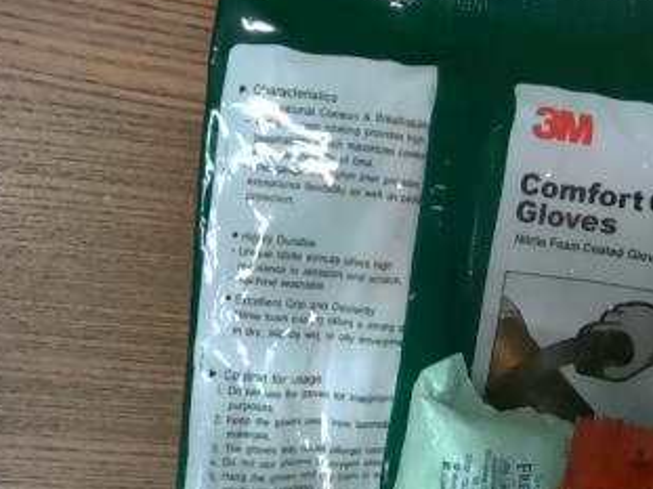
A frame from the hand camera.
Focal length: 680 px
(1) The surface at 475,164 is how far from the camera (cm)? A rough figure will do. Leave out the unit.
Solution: 17
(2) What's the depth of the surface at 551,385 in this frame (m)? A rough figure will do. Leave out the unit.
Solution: 0.17
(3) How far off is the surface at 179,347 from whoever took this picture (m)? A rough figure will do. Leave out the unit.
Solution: 0.18
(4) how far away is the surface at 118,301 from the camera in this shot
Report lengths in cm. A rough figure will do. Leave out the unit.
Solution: 18
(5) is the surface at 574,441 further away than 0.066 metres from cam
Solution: Yes
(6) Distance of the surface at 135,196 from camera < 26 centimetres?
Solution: Yes
